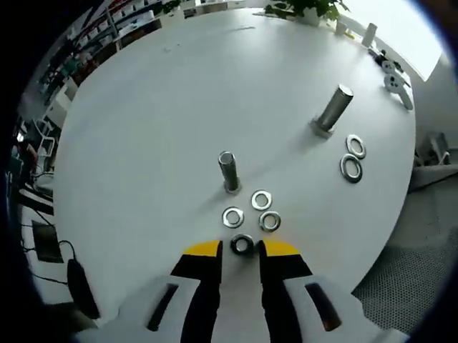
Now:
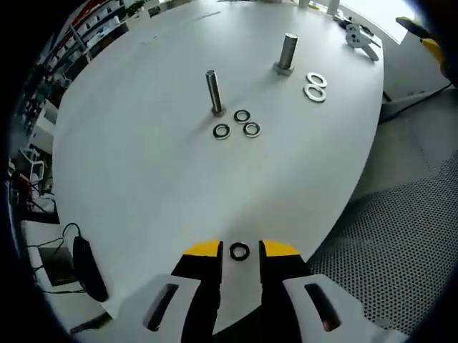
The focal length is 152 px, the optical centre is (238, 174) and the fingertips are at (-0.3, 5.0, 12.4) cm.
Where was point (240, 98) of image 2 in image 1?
[263, 170]
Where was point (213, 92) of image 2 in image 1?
[226, 176]
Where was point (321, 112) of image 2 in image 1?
[355, 195]
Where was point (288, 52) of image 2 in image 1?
[334, 110]
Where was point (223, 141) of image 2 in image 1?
[233, 230]
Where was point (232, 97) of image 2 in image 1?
[254, 166]
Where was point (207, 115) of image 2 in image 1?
[219, 190]
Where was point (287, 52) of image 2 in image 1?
[332, 109]
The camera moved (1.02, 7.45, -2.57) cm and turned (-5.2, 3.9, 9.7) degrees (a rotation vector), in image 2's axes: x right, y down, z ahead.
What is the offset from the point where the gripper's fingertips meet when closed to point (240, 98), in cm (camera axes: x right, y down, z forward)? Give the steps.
Match in image 1: (263, 170)
Lens distortion: too large to triangulate
Estimated depth ≈ 17.3 cm
Right of the camera ≈ 0.2 cm
Down from the camera ≈ -9.4 cm
From the fingertips = (right, down, depth) - fingertips = (0.2, -9.4, 17.3) - (-0.3, 5.0, 12.4) = (0.5, -14.4, 4.9) cm
Between the fingers? no
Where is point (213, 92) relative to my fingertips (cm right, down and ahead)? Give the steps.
Match in image 1: (226, 176)
Lens distortion: too large to triangulate
Estimated depth ≈ 13.2 cm
Right of the camera ≈ -2.5 cm
Down from the camera ≈ -8.0 cm
From the fingertips = (right, down, depth) - fingertips = (-2.5, -8.0, 13.2) - (-0.3, 5.0, 12.4) = (-2.2, -13.0, 0.8) cm
Between the fingers? no
